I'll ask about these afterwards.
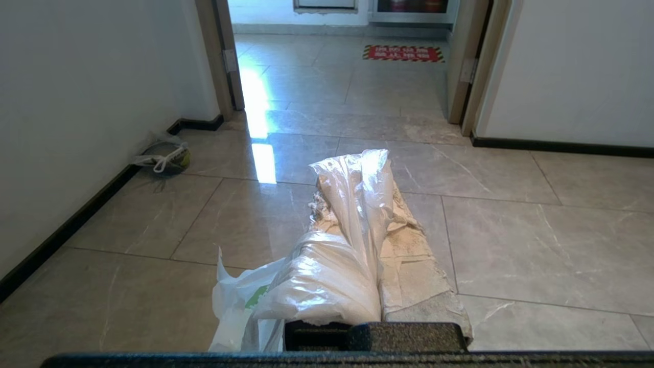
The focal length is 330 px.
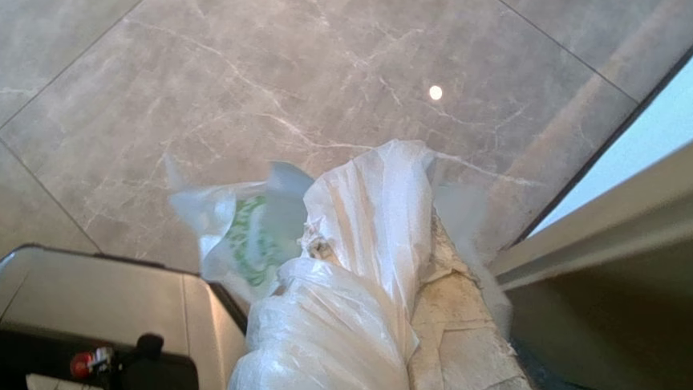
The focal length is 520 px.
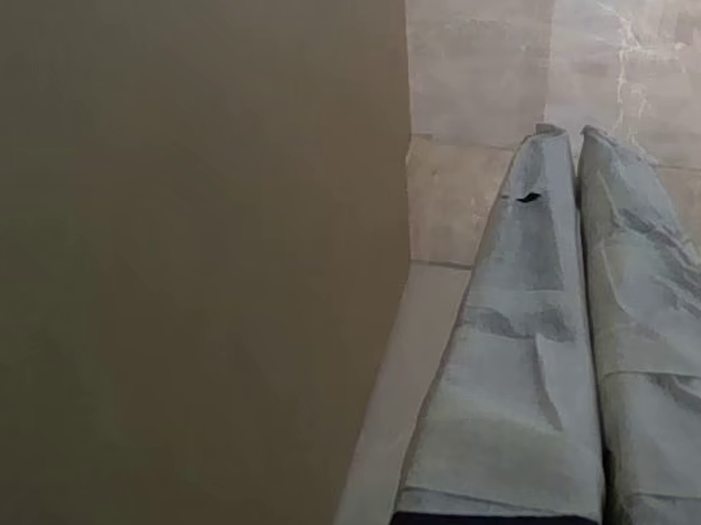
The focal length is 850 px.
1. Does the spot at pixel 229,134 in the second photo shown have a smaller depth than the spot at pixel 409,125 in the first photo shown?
Yes
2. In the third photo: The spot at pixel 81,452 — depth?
About 39 cm
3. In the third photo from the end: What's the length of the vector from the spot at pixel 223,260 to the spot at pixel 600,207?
About 127 cm
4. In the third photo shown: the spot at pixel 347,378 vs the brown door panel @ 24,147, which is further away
The spot at pixel 347,378
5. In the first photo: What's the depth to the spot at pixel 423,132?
About 157 cm
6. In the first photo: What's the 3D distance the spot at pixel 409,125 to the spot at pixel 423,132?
About 9 cm
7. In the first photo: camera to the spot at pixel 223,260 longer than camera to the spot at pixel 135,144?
No
